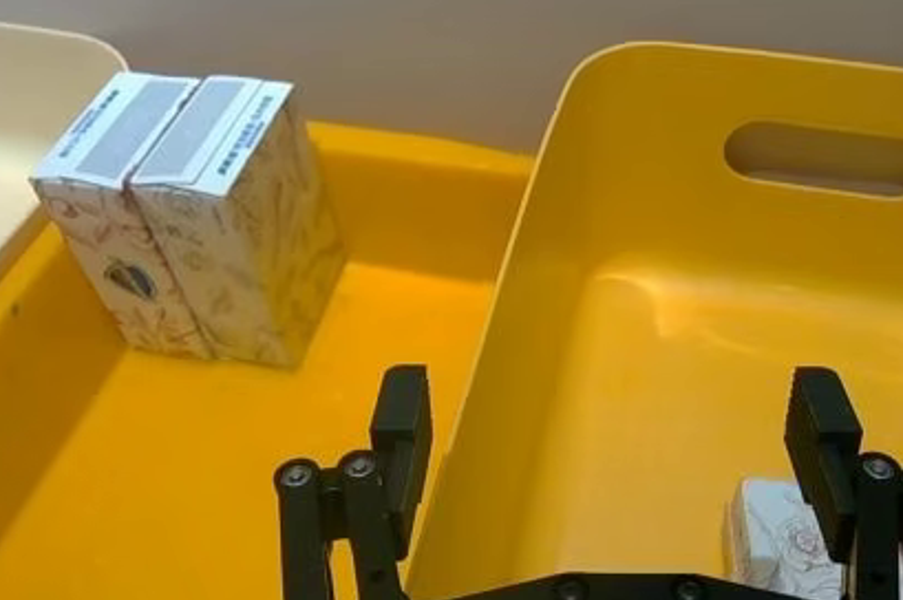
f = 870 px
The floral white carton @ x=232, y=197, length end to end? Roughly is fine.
11 centimeters

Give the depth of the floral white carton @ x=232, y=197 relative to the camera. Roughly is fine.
28 centimeters

